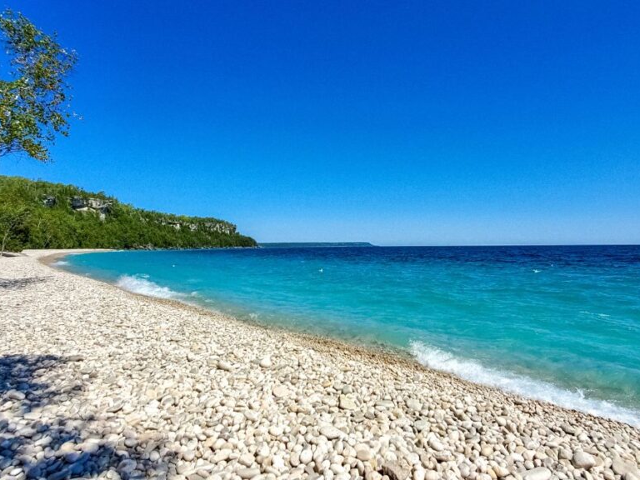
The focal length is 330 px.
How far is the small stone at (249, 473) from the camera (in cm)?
411.3
